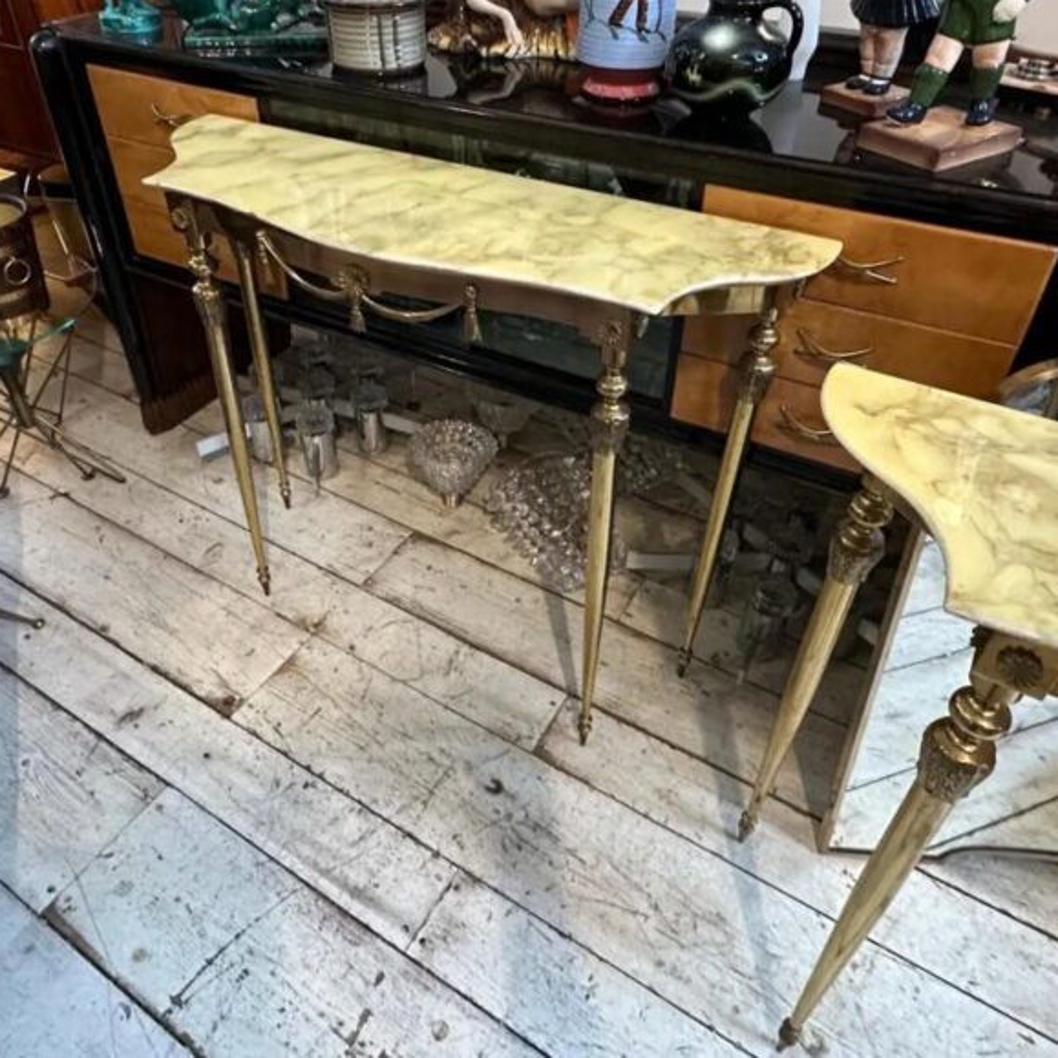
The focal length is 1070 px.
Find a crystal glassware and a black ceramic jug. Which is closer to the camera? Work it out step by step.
Crystal glassware: at (452, 455), depth ~ 193.6 cm
Black ceramic jug: at (733, 53), depth ~ 124.1 cm
Comparison: 124.1 < 193.6
Answer: black ceramic jug
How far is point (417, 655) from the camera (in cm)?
165.9
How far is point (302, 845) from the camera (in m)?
1.413
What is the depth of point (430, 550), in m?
1.853
